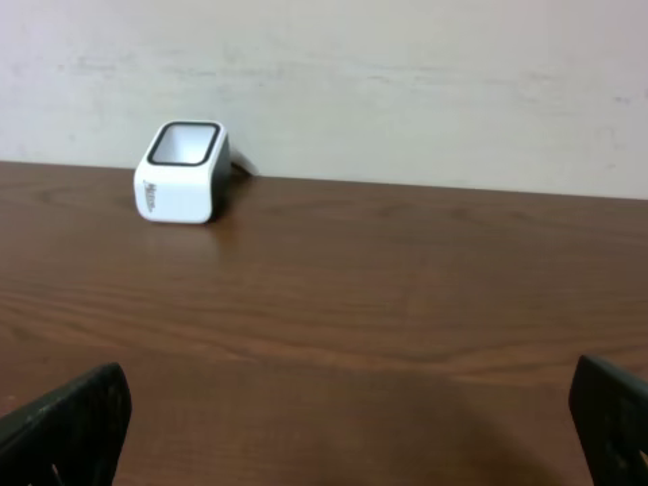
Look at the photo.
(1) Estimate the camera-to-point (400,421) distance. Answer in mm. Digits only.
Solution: 279
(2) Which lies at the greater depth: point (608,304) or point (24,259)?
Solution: point (24,259)
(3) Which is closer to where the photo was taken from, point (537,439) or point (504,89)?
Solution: point (537,439)
